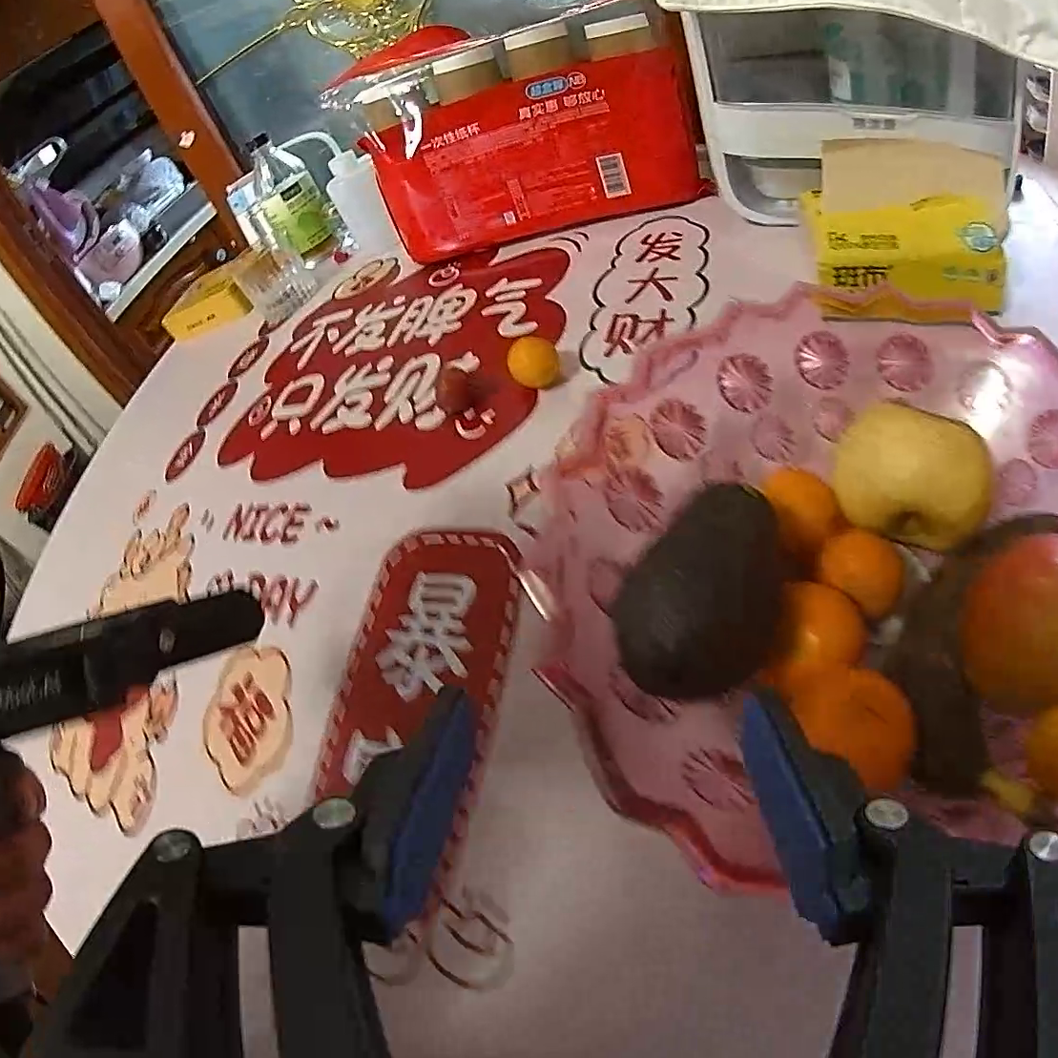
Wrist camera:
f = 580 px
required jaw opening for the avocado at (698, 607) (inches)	2.8
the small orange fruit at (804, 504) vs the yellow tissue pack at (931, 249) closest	small orange fruit
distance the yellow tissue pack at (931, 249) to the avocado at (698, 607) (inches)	11.4
